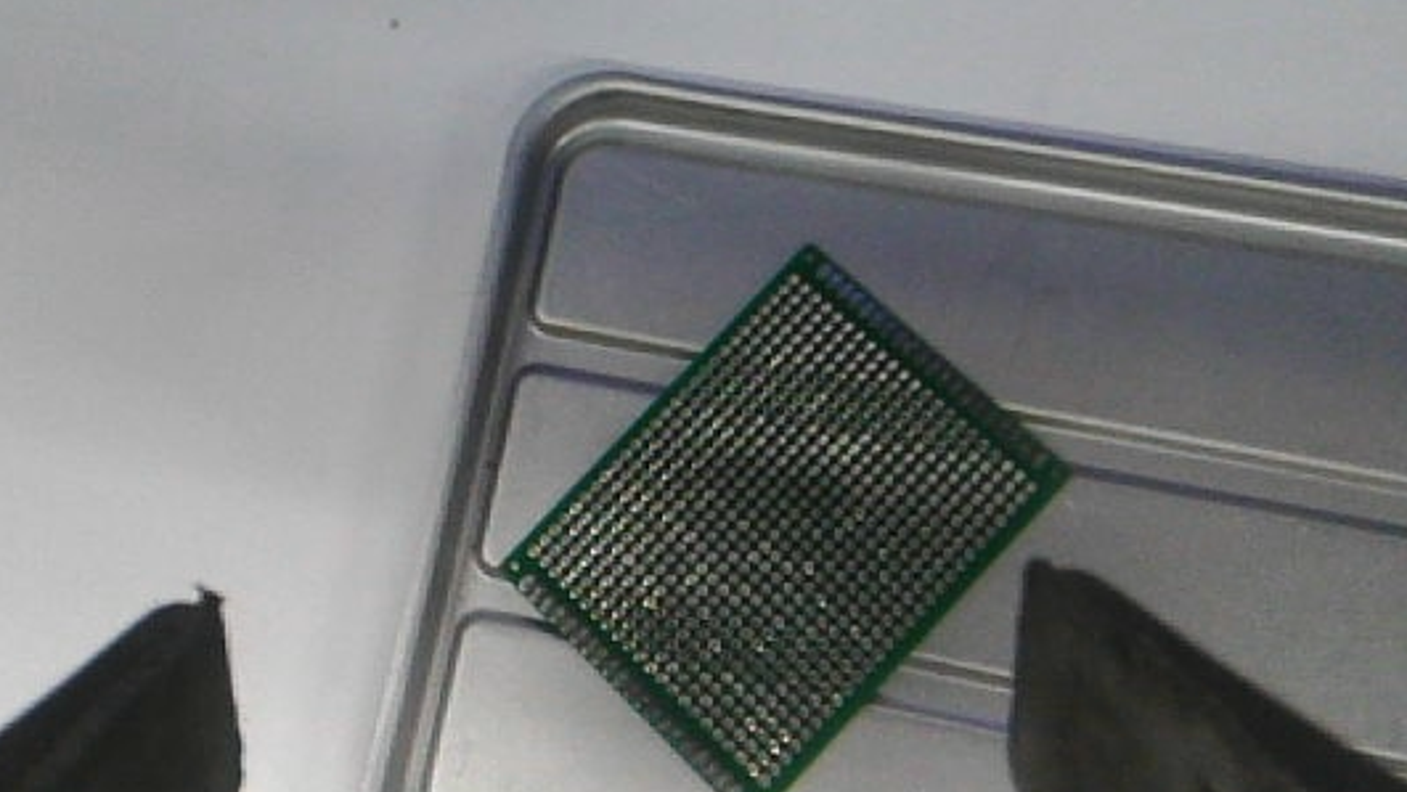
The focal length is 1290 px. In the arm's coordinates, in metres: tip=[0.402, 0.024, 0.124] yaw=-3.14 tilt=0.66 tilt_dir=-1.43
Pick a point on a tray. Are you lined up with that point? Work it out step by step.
Tray: at (475, 594)
Spot straight below the gripper: (690, 696)
Offset right in the image ≈ -0.036 m
Offset up in the image ≈ 0.018 m
Image right, in the arm's axes = (cos(yaw), sin(yaw)) = (cos(-3.14), sin(-3.14)) = (-1.000, -0.002)
Image up, in the arm's axes = (-sin(yaw), cos(yaw)) = (0.002, -1.000)
Move = offset right · image right + offset up · image up = -0.036 · (-1.000, -0.002) + 0.018 · (0.002, -1.000) = (0.036, -0.018) m
Target = tip + move = (0.402, 0.024) + (0.036, -0.018) = (0.438, 0.006) m
Length of the move = √(0.036² + (-0.018)²) = 0.040 m
Lined up (within 0.02 m)? 0.040 ≥ 0.02, so no
